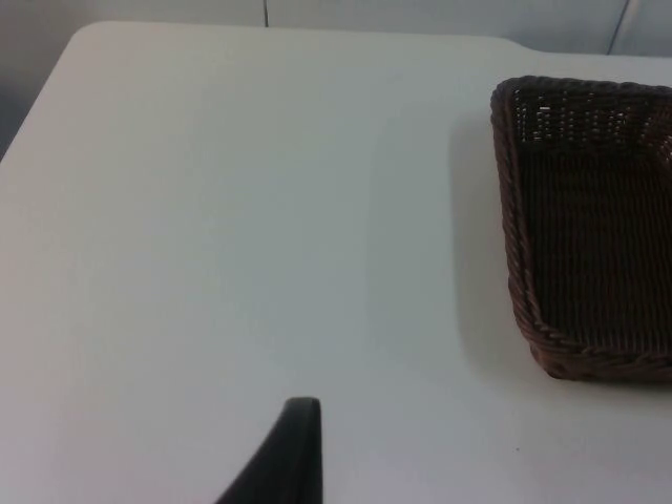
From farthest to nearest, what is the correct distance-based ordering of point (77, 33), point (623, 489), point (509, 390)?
point (77, 33), point (509, 390), point (623, 489)

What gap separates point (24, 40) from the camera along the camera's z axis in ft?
2.51

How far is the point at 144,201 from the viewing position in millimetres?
553

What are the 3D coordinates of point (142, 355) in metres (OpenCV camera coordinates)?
(-0.139, 0.065, 0.455)

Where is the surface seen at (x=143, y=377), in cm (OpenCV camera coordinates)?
(-13.5, 7.8, 44.4)

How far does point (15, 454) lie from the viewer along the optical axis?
406mm

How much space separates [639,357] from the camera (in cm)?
38.8

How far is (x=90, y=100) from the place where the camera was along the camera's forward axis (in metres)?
0.64

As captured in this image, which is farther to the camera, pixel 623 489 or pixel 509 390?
pixel 509 390

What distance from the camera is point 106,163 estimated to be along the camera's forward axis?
0.58 meters

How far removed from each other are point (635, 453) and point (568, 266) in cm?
15.0

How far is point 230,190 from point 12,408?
243 mm

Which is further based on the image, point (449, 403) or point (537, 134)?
point (537, 134)

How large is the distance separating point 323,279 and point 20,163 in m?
0.30

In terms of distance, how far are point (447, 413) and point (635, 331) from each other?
15.5 centimetres

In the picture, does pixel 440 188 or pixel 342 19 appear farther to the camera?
pixel 342 19

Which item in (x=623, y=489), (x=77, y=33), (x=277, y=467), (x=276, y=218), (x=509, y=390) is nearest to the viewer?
(x=277, y=467)

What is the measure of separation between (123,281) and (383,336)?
204 mm

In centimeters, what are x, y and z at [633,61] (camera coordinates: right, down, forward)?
(32.4, -22.4, 71.9)

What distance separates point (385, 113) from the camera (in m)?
0.64

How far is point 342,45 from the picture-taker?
72.2cm

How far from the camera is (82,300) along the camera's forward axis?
0.48m

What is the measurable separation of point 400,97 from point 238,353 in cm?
33.9
